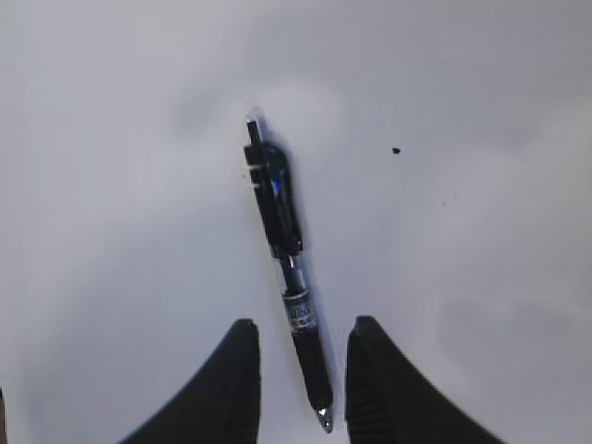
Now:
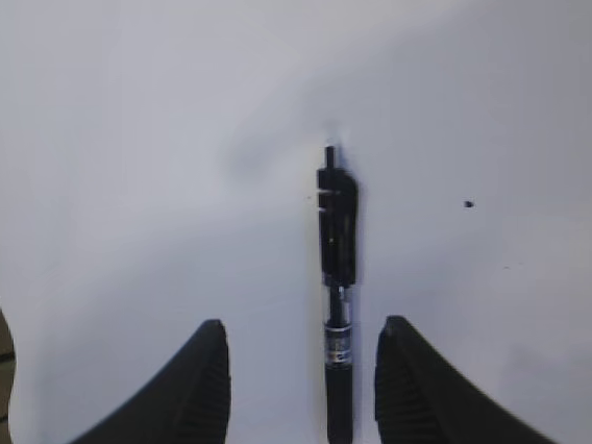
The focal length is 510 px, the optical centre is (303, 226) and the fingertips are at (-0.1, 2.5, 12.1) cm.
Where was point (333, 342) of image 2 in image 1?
[293, 310]
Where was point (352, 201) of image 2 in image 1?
[283, 171]
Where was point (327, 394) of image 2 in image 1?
[299, 359]
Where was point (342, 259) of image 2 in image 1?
[286, 228]
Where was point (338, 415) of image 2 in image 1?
[313, 377]
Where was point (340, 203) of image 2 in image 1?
[271, 176]
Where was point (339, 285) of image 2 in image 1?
[288, 254]
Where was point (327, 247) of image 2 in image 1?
[269, 220]
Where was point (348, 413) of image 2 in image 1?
[323, 371]
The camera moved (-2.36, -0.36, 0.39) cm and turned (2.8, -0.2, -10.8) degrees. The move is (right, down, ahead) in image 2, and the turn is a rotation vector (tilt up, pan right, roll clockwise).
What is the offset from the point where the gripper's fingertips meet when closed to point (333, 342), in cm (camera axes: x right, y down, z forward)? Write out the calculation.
In image 1: (293, 310)
Lens distortion: small
Without the rotation = (293, 310) rotated by (-2.8, 0.2, 10.8) degrees = (277, 332)
Parallax in x = 277 − 333 = -56 px
Pixels from centre = 277 − 303 = -26 px
Depth = (focal length × move right − pixels from centre × move ahead) ÷ parallax = (510 × (-2.36) − (-26) × 0.39) ÷ (-56) = (-1203.6 − (-10.14)) ÷ (-56) = -1193.46 ÷ (-56) = 21.3 cm
Right of the camera = (x − centre x) × depth ÷ focal length = (333 − 303) × 21.3 ÷ 510 = 1.3 cm
Down from the camera = (y − centre y) × depth ÷ focal length = (342 − 226) × 21.3 ÷ 510 = 4.8 cm
Offset = (right, down, depth) − fingertips = (1.3, 4.8, 21.3) − (-0.1, 2.5, 12.1) = (1.4, 2.3, 9.2) cm
Between the fingers? no
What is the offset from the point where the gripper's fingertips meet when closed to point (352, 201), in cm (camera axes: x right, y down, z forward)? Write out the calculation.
In image 1: (283, 171)
Lens distortion: small
Without the rotation = (283, 171) rotated by (-2.8, 0.2, 10.8) degrees = (293, 193)
Parallax in x = 293 − 352 = -59 px
Pixels from centre = 293 − 303 = -10 px
Depth = (focal length × move right − pixels from centre × move ahead) ÷ parallax = (510 × (-2.36) − (-10) × 0.39) ÷ (-59) = (-1203.6 − (-3.9)) ÷ (-59) = -1199.7 ÷ (-59) = 20.3 cm
Right of the camera = (x − centre x) × depth ÷ focal length = (352 − 303) × 20.3 ÷ 510 = 2.0 cm
Down from the camera = (y − centre y) × depth ÷ focal length = (201 − 226) × 20.3 ÷ 510 = -1.0 cm
Offset = (right, down, depth) − fingertips = (2.0, -1.0, 20.3) − (-0.1, 2.5, 12.1) = (2.1, -3.5, 8.2) cm
Between the fingers? no
